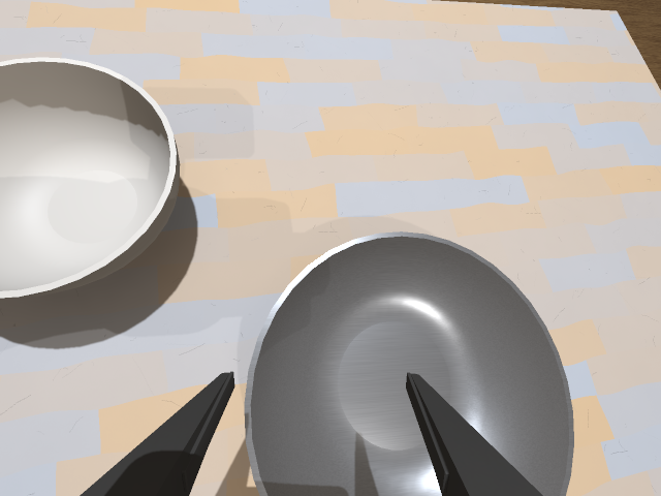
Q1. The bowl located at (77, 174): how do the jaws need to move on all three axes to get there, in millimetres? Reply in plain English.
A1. Along the gripper's own axes, the bowl located at (77, 174) is offset from the fingertips by 164 millimeters left, 64 millimeters up and 119 millimeters forward.

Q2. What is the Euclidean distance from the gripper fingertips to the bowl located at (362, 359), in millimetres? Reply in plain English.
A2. Distance from the fingertips to the bowl located at (362, 359): 98 millimeters.

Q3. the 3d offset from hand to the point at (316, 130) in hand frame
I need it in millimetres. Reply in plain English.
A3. Reaching the point at (316, 130) means the fingers travel 8 millimeters left, 97 millimeters up and 171 millimeters forward.

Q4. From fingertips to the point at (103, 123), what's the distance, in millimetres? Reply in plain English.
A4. The gap from the gripper tips to the point at (103, 123) is around 211 millimeters.

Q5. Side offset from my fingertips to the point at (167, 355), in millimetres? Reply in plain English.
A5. Centering the tool tip on the point at (167, 355) calls for a sideways translation of 94 millimeters left.

